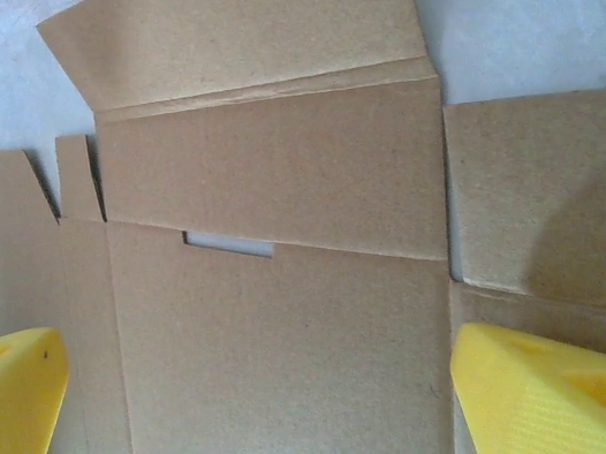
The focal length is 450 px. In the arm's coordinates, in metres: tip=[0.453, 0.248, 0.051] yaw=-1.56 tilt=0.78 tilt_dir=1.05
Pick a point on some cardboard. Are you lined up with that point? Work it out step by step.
Cardboard: at (536, 163)
Going straight down, the gripper lands at: (343, 301)
Gap right in the picture ≈ 0.042 m
Gap up in the picture ≈ 0.038 m
Picture right, in the arm's axes = (cos(yaw), sin(yaw)) = (cos(-1.56), sin(-1.56)) = (0.011, -1.000)
Picture up, in the arm's axes = (-sin(yaw), cos(yaw)) = (1.000, 0.011)
Move = gap right × picture right + gap up × picture up = 0.042 × (0.011, -1.000) + 0.038 × (1.000, 0.011) = (0.038, -0.042) m
New position = tip + move = (0.453, 0.248) + (0.038, -0.042) = (0.491, 0.206) m
Distance to move = √(0.038² + (-0.042)²) = 0.057 m
Lined up (within 0.02 m)? 0.057 ≥ 0.02, so no
